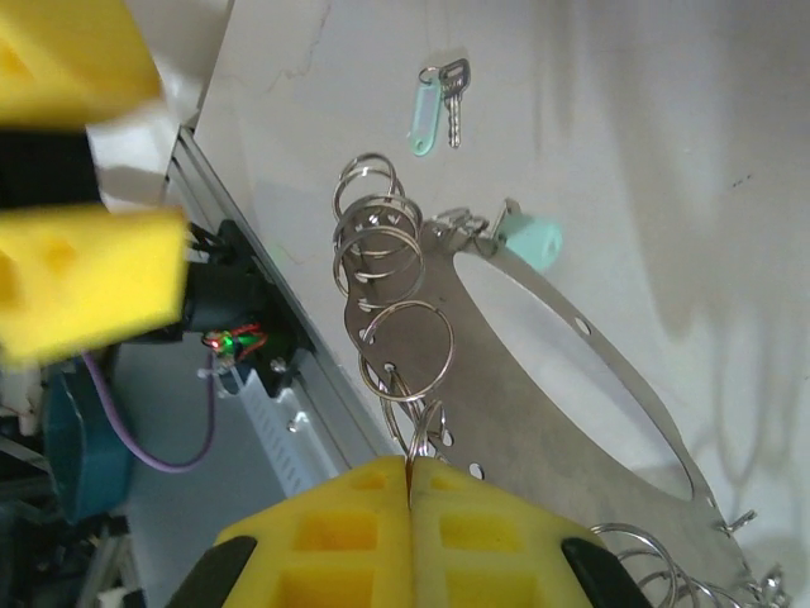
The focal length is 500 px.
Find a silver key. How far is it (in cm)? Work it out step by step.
Location: (453, 76)
Edges: (454, 61), (454, 147)
Span in the image = 147 − 61 = 86 px
Real span ≈ 5.4 cm
Depth = focal length × real span ÷ span in the image = 500 × 5.4 ÷ 86 = 31.4 cm
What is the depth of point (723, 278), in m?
0.193
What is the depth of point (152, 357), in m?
0.676
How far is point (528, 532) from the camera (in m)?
0.065
